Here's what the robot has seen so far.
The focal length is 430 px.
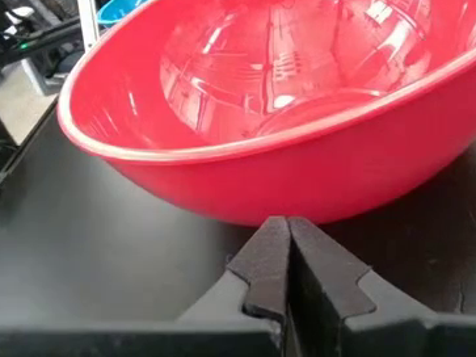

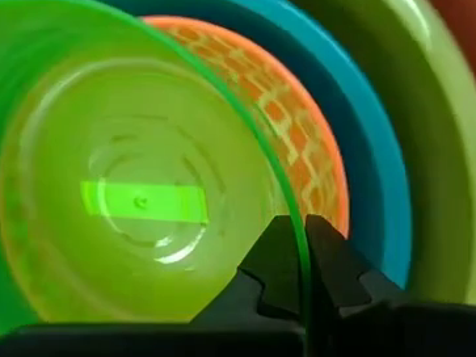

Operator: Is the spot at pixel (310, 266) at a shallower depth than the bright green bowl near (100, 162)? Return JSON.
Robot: {"value": true}
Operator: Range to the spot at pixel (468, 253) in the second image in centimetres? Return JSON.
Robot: {"value_cm": 10.6}
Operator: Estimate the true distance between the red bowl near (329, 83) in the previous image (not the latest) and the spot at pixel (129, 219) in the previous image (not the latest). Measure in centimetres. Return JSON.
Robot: {"value_cm": 17.3}
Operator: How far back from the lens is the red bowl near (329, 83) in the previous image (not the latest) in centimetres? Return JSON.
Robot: {"value_cm": 30.7}
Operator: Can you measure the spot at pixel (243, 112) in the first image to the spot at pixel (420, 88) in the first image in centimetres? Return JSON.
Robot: {"value_cm": 19.0}
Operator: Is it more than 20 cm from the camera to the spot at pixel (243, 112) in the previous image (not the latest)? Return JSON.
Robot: {"value": true}
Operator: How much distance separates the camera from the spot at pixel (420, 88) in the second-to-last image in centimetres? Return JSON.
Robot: {"value_cm": 12.7}
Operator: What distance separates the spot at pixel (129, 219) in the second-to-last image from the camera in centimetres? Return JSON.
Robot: {"value_cm": 30.2}
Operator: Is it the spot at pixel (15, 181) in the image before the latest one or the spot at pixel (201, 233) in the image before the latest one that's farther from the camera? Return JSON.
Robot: {"value": "spot at pixel (15, 181) in the image before the latest one"}
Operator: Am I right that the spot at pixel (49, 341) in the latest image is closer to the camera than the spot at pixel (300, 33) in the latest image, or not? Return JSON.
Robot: {"value": true}
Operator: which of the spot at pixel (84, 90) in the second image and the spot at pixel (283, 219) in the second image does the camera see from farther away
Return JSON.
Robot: {"value": "spot at pixel (84, 90) in the second image"}
